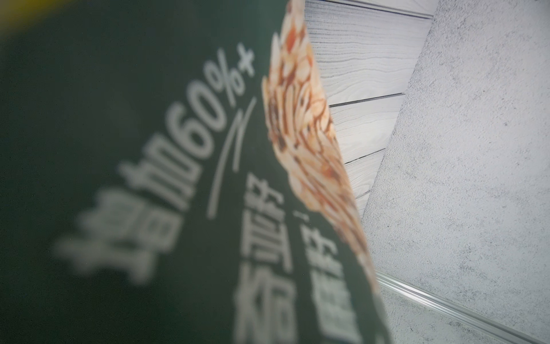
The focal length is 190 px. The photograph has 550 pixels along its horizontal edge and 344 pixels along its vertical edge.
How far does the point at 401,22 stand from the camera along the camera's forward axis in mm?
347

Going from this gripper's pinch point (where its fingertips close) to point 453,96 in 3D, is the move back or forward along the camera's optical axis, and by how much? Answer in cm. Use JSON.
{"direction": "forward", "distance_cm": 28.9}

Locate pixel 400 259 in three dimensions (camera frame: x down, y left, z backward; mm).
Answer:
(234, -413, -617)

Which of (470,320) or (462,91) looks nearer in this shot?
(462,91)

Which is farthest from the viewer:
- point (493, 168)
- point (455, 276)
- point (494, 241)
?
point (455, 276)

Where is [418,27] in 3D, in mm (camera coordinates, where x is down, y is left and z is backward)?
(-272, -277, -364)

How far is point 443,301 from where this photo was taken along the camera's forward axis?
1.936 ft

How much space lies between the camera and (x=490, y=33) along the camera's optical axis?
32.3 cm

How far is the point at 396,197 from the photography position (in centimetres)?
54.7

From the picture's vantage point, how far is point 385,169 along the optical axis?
0.534 m

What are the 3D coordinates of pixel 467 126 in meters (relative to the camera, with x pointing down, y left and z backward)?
(-0.106, -0.398, -0.393)

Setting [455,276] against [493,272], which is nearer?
[493,272]

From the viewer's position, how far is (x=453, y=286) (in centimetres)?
56.1

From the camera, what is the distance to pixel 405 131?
0.470m

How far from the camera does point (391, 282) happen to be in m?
0.654

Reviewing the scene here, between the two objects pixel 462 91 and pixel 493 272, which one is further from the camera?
pixel 493 272

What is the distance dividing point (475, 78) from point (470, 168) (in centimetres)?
17.6

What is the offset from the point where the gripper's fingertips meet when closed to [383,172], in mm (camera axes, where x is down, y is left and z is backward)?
(-74, -311, -444)

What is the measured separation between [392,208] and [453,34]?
1.277 ft

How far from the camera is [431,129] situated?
434mm

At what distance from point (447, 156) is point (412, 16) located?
282 mm

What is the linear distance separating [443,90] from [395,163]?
0.179 meters

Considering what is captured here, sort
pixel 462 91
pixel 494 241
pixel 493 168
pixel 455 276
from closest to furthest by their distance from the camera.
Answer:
pixel 462 91 < pixel 493 168 < pixel 494 241 < pixel 455 276

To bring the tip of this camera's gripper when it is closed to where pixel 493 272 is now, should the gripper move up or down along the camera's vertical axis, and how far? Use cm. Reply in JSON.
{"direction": "down", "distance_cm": 16.4}

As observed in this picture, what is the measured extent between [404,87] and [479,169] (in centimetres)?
23.0

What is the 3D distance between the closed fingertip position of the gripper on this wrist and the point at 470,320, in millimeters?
802

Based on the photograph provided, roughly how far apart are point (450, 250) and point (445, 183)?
19.4 cm
